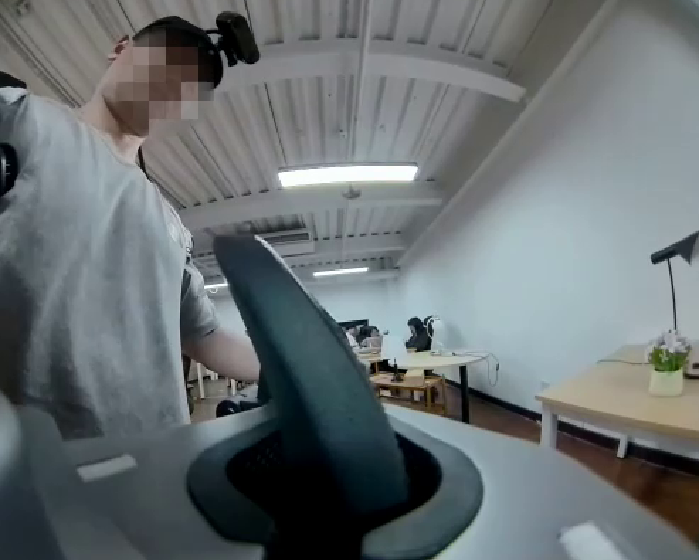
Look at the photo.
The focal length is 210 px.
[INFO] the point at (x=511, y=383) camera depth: 68 inches
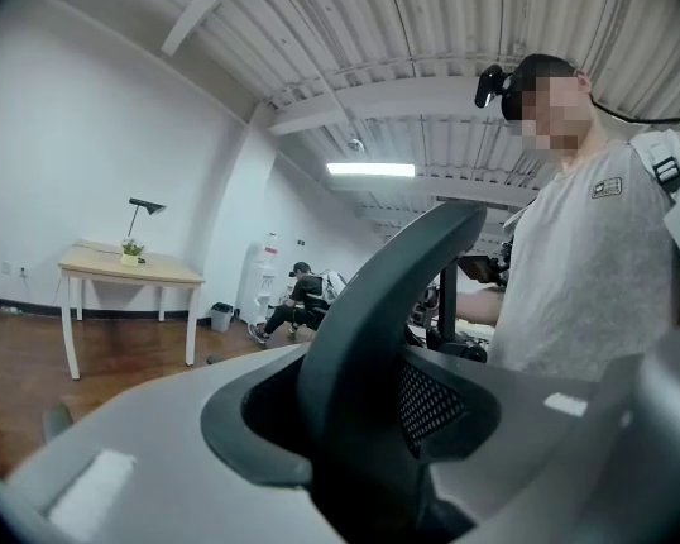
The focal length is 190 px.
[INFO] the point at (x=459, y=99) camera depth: 38 inches
